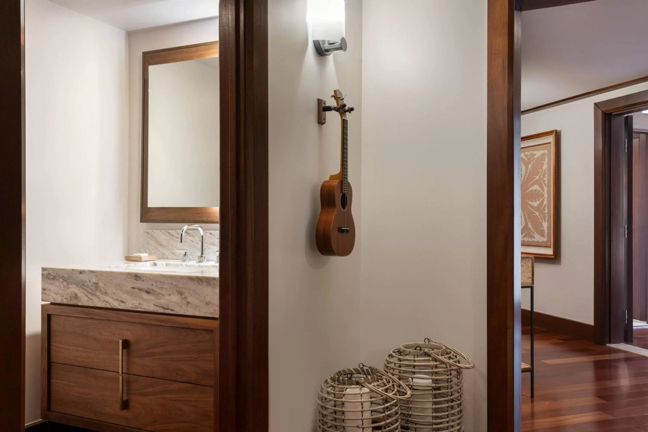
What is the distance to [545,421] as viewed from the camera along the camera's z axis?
2.84 m

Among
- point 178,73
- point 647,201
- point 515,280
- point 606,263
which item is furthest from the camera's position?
point 647,201

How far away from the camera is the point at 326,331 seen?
2117 millimetres

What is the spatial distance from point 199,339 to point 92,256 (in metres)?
1.19

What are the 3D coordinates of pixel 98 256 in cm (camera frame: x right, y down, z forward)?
(-129, 23, 297)

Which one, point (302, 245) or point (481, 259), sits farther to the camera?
point (481, 259)

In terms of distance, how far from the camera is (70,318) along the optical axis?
7.95 ft

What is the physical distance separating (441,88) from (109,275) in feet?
5.61

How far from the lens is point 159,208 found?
9.93 ft

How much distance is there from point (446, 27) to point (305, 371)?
1.63 m

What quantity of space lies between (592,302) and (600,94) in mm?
1899

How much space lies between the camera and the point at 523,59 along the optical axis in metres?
3.91

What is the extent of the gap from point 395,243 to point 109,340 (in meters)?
1.37

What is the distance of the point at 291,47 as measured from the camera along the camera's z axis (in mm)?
1842

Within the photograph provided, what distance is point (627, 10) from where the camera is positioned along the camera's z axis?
2.98m

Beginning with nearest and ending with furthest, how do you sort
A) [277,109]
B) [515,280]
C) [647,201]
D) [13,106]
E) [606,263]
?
1. [13,106]
2. [277,109]
3. [515,280]
4. [606,263]
5. [647,201]

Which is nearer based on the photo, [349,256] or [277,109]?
[277,109]

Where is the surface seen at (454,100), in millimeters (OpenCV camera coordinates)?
(591, -521, 2346)

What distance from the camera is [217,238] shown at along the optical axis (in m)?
2.86

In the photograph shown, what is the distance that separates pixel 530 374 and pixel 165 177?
2.58 meters

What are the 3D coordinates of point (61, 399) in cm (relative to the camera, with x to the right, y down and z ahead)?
(-124, 87, 244)

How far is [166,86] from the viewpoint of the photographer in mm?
3023

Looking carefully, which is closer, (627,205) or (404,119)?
(404,119)
